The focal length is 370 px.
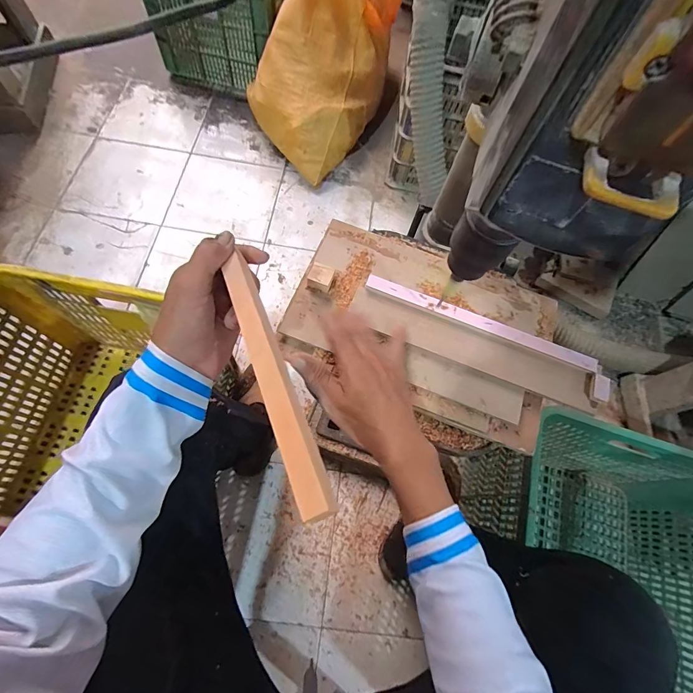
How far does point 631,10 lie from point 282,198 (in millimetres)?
1114

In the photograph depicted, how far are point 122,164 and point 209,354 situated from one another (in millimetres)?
1101

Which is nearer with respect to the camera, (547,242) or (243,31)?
(547,242)

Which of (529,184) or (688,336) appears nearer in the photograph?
(529,184)

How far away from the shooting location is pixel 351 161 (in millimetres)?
1208

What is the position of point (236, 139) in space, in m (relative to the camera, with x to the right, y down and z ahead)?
(-0.358, -0.674, 1.201)

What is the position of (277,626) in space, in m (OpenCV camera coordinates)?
(-0.134, 0.545, 0.721)

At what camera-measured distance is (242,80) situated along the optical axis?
1208 mm

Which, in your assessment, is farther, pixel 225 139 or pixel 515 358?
pixel 225 139

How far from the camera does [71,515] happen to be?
27.5 cm

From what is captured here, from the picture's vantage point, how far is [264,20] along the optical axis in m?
1.068

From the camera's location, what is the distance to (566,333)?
3.196 ft

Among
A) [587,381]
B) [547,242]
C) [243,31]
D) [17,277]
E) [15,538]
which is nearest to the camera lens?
[547,242]

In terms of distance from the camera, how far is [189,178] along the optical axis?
1099mm

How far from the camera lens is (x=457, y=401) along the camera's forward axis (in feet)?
1.379

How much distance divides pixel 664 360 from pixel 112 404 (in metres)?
1.171

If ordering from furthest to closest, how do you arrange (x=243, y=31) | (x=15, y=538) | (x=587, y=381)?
1. (x=243, y=31)
2. (x=587, y=381)
3. (x=15, y=538)

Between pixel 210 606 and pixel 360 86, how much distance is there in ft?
4.235

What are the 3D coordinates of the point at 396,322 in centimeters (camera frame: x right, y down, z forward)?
(5.8, -2.8, 43.1)

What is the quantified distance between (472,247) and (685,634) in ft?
2.775

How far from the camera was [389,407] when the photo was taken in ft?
1.118

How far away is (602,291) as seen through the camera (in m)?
1.010

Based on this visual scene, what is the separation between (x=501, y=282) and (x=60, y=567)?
20.97 inches
